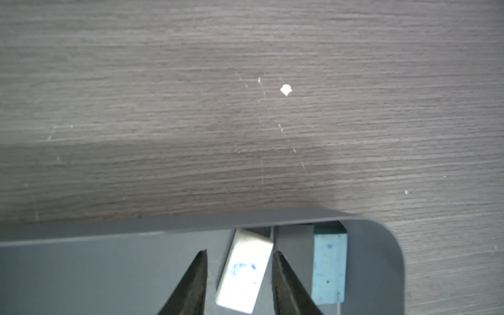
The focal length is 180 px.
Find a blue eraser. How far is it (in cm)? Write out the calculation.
Position in the image: (328, 267)
Endpoints: (312, 263), (346, 265)
Size in pixels = sqrt((346 - 312)^2 + (265 - 263)^2) = 34 px
True size: about 2.3 cm
Distance from the camera = focal length * true size / size in pixels = 180 * 2.3 / 34 = 12.2 cm
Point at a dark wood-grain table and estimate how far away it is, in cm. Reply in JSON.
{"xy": [245, 122], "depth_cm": 12.1}
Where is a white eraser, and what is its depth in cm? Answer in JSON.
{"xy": [245, 272], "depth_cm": 10.7}
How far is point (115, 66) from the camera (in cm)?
11.3
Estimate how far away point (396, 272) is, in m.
0.094
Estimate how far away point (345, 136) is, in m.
0.128
